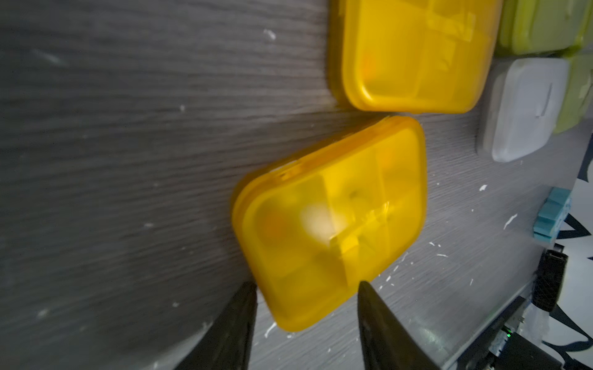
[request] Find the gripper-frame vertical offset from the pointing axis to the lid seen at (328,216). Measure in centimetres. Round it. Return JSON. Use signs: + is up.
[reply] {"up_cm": 4}
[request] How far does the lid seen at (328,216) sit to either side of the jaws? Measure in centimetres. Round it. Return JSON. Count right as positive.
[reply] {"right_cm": 1}
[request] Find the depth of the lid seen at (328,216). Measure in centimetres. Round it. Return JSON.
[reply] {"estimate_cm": 8}
